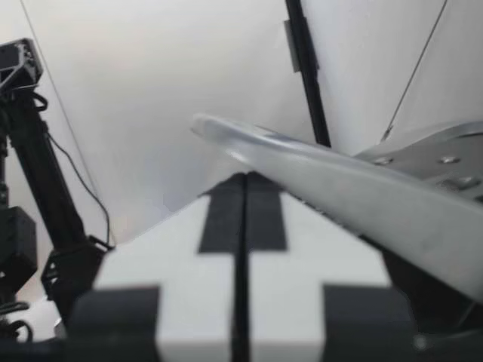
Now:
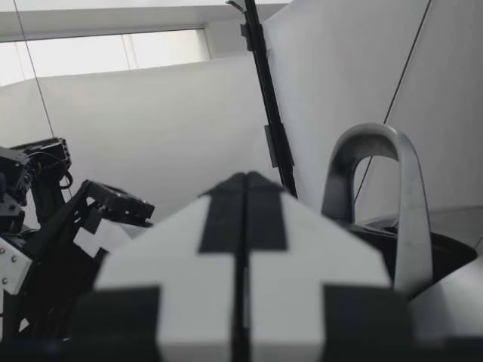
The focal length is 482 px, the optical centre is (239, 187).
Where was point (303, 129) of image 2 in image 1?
[331, 22]
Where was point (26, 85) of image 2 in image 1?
out of view
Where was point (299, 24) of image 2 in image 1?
out of view
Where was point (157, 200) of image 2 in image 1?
[160, 115]
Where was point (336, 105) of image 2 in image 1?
out of view
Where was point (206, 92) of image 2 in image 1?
out of view
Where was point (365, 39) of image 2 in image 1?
out of view
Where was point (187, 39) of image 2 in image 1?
out of view
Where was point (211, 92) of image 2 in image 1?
out of view
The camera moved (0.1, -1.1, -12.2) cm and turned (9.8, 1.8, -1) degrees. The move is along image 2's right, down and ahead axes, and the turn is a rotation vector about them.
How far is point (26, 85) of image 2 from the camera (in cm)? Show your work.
Same point in image 1: out of view, so can't triangulate
Depth by eye ~ 95.8 cm
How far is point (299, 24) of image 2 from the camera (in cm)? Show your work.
Same point in image 1: out of view, so can't triangulate
Depth by eye ~ 75.8 cm
